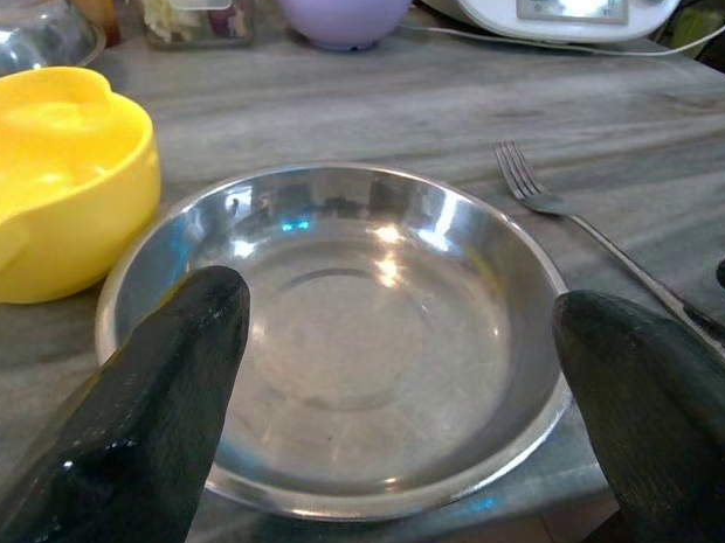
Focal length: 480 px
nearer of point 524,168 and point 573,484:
Point 573,484
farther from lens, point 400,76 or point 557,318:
Point 400,76
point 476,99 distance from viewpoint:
38.3cm
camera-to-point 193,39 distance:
41.3cm
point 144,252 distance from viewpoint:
18.1cm
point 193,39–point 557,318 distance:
42.3cm
